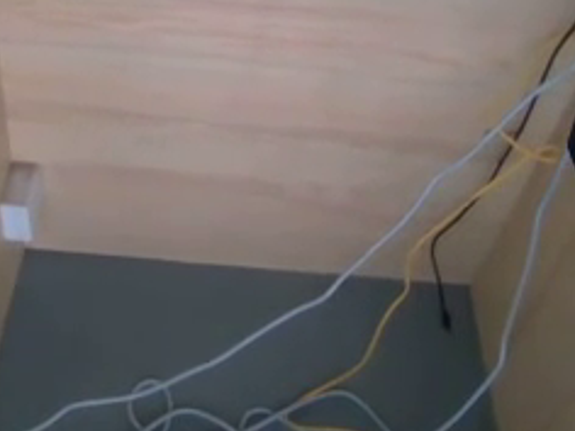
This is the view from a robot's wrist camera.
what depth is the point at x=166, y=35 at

98.2 centimetres from the camera.

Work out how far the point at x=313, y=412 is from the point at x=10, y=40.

About 68.1 centimetres.

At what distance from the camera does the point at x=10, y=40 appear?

I'd say 97.6 centimetres.

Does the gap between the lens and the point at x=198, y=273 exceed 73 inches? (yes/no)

No.

